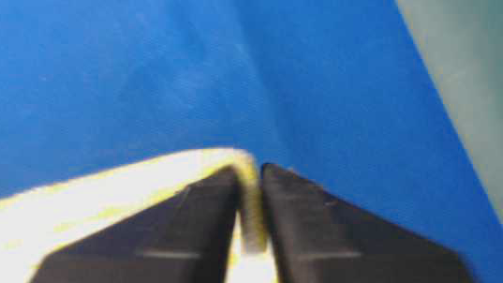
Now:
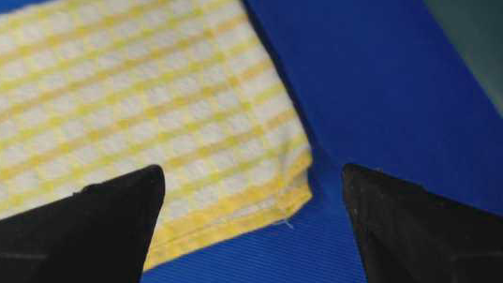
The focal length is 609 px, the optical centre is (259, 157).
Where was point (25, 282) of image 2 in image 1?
on the gripper
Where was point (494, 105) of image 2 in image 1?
out of view
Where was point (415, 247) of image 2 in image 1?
on the gripper
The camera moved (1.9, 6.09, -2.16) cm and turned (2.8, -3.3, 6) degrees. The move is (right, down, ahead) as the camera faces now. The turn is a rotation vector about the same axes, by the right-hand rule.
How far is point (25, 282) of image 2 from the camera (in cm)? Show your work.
Same point in image 1: it moves with the camera, so can't triangulate
Estimated depth: about 7.8 cm
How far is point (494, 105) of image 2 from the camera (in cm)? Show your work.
Same point in image 1: out of view, so can't triangulate
Estimated depth: about 29.1 cm
